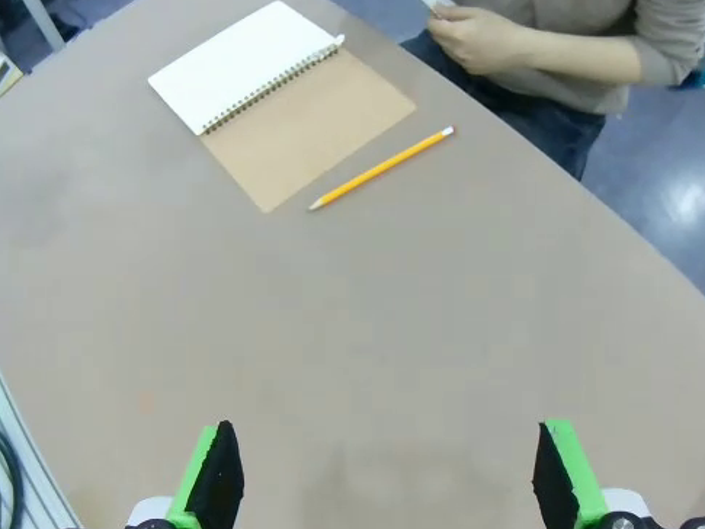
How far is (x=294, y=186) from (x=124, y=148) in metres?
0.226

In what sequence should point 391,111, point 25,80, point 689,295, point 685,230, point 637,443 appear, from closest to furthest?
point 637,443, point 689,295, point 391,111, point 25,80, point 685,230

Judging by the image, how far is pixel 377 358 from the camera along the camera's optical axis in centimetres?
45.6

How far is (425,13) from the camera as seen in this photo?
1.886 metres

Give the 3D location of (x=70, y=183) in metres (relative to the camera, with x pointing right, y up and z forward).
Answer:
(-0.339, 0.098, 0.570)

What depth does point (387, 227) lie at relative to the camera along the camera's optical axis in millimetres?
510

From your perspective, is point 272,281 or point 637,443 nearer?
point 637,443

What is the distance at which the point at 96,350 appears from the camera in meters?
0.479

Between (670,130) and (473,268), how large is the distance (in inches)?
63.77

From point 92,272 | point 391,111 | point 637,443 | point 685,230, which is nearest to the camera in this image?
point 637,443

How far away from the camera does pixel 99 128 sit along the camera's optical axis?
602mm

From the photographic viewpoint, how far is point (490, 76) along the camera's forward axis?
0.755 metres

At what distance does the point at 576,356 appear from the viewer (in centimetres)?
44.0

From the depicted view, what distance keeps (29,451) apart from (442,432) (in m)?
0.542

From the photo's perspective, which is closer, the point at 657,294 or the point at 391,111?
the point at 657,294

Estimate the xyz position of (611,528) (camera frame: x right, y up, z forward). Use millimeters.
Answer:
(48, -49, 82)

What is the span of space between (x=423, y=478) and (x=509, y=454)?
7.5 centimetres

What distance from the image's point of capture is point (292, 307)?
48.2 cm

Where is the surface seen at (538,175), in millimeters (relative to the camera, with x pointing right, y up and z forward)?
(192, 95, 524)

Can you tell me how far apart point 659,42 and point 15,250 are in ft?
2.750

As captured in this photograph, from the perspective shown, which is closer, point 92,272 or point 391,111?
point 92,272

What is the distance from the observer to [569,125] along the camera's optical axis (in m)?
0.756

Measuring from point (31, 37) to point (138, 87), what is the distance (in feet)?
7.339
